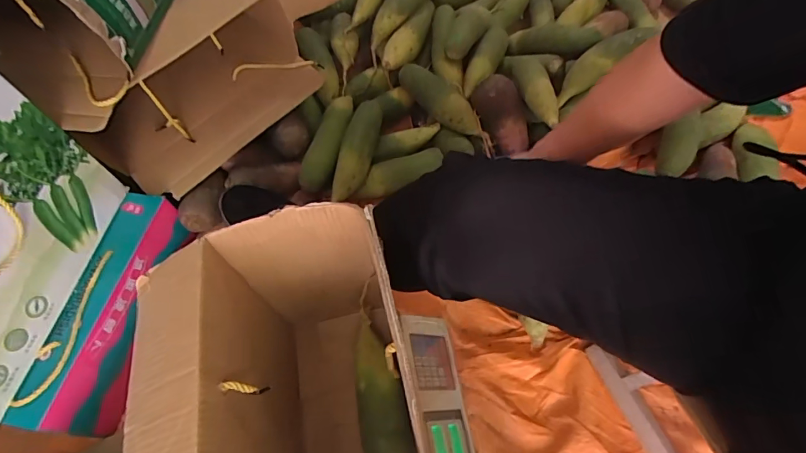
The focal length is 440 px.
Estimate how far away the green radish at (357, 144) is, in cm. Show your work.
Opposite edges: (374, 99), (340, 202)
Physical size ≈ 18.7 cm
Apparent size = √((374 - 340)² + (202 - 99)²) = 108 px
Distance = focal length × physical size / apparent size = 440 × 18.7 / 108 = 76.2 cm
